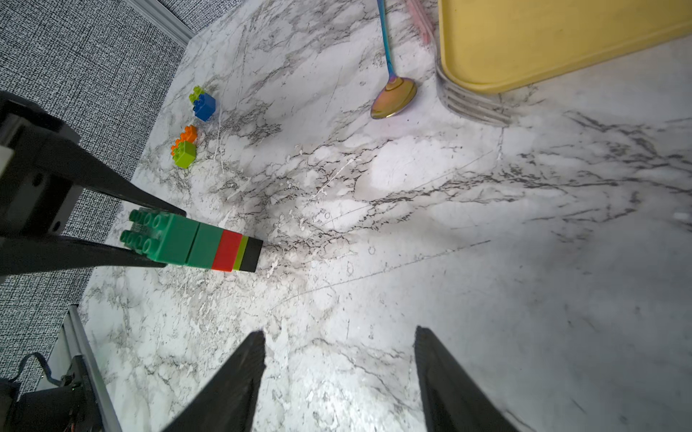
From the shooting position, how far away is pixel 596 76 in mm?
136

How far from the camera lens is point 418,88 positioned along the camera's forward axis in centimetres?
20.2

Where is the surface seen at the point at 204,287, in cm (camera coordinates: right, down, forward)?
(-16.1, 8.8, 29.4)

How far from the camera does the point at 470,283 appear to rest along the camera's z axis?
0.463ft

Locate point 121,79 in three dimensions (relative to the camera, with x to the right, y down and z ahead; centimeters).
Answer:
(-58.5, -32.8, 65.5)

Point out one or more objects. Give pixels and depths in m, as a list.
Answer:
- tabletop (412, 224): 0.171 m
- green toy block (209, 244): 0.200 m

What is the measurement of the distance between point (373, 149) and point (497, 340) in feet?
0.490

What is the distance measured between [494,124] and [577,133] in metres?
0.041

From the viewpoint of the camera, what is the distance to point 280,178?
10.69 inches

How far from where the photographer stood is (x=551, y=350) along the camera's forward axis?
0.377 feet

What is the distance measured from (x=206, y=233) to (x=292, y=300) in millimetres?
88

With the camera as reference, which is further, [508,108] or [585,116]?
[508,108]

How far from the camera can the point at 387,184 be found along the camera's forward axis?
0.192 m

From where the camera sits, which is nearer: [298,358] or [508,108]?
[508,108]

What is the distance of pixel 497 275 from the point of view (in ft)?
0.444

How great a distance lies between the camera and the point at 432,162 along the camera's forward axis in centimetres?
17.6

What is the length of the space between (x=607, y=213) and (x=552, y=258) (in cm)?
3.1

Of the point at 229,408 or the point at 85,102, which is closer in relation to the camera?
the point at 229,408
